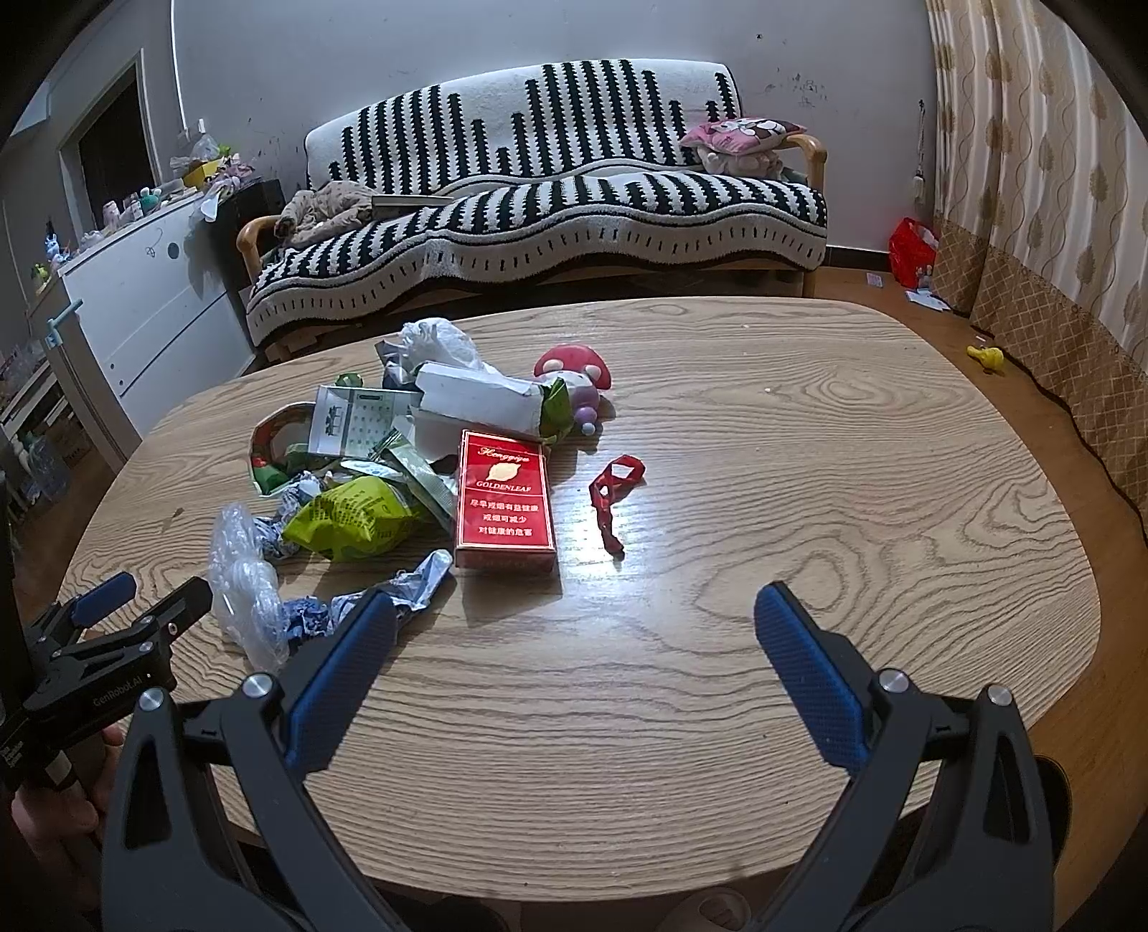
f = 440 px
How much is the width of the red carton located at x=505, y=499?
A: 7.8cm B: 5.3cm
B
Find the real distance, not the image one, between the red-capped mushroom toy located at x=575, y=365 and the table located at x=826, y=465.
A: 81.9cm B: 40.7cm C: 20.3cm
C
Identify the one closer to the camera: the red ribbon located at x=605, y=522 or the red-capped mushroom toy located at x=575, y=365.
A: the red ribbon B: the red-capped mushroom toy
A
